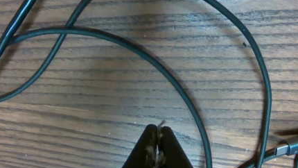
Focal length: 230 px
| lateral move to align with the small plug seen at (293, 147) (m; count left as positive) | -0.083 |
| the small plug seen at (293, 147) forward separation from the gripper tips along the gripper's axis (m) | 0.029 |
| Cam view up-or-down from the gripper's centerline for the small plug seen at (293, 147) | down |
